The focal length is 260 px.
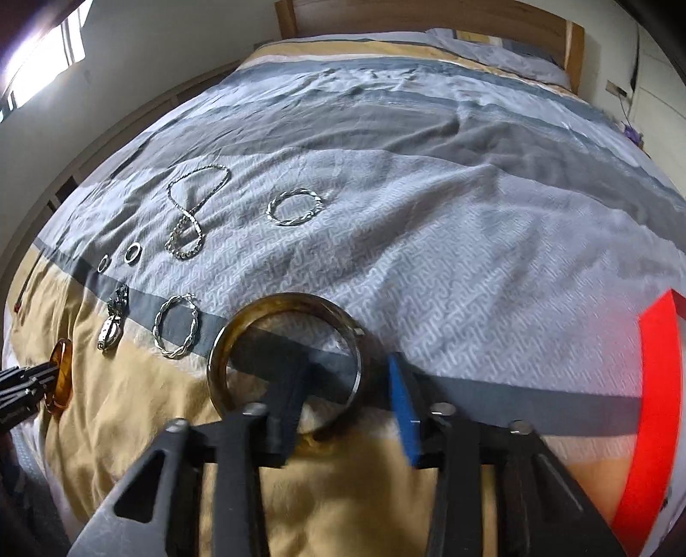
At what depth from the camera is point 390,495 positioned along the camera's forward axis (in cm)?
7.9

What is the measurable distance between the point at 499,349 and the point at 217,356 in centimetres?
13.3

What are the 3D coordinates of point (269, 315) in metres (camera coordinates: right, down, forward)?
(-0.039, 0.012, 0.128)

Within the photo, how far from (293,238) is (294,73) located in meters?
0.791

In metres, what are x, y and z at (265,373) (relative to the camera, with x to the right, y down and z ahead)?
(-0.038, 0.037, 0.112)

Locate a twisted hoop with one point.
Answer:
[177,328]

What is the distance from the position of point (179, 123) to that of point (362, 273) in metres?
0.633

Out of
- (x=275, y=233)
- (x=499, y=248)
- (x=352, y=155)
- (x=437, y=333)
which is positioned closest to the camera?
(x=437, y=333)

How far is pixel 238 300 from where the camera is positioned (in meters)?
0.135

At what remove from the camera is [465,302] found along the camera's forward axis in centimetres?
12.4

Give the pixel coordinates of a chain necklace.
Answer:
(193, 206)

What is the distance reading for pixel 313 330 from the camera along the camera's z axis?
0.403ft

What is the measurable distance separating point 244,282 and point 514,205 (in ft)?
0.634

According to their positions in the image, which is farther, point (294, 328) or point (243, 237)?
point (243, 237)

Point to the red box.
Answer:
(656,386)

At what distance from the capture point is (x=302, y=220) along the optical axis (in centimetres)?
16.8

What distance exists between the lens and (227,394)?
0.105 m

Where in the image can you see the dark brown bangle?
(279, 302)

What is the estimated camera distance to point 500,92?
39.4 cm

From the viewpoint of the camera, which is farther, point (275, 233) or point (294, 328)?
point (275, 233)

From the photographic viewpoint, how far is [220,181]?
21.5 cm
